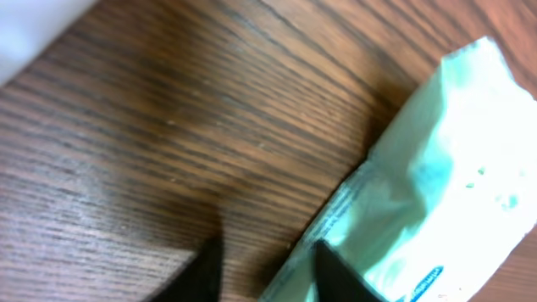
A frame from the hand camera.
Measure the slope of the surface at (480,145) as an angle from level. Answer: 8°
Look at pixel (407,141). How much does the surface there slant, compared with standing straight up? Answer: 10°
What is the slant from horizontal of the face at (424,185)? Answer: 56°
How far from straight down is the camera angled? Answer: 29°
